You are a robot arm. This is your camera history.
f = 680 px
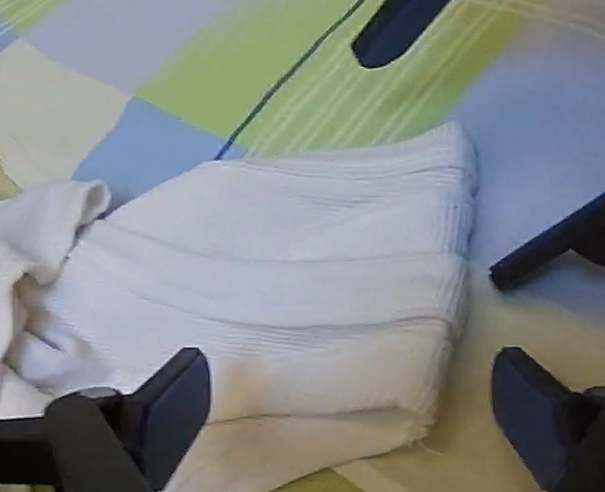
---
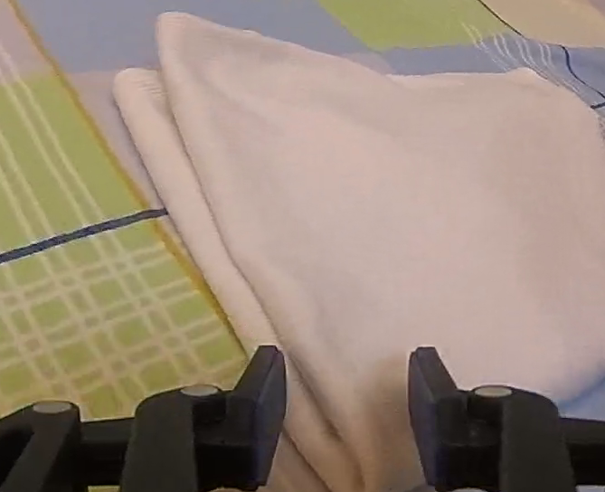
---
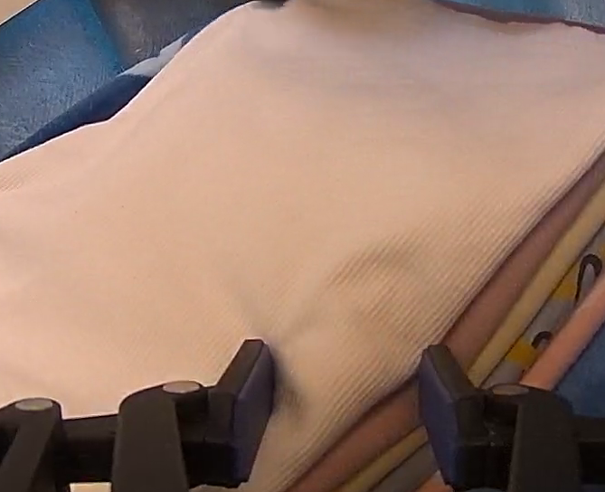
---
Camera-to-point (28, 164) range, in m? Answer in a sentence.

It's about 0.240m away.

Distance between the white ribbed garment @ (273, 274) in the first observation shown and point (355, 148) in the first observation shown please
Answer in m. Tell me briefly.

Looks like 0.049m.

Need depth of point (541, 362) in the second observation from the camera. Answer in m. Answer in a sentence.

The camera is 0.204m from point (541, 362) in the second observation.

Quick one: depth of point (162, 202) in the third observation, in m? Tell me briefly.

Close to 0.208m.

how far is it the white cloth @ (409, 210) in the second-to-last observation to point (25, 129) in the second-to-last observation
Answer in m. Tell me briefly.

Approximately 0.134m.

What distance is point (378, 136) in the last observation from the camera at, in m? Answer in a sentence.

Point (378, 136) in the last observation sits about 0.198m away.

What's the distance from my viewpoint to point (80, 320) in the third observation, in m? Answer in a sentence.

That's 0.195m.

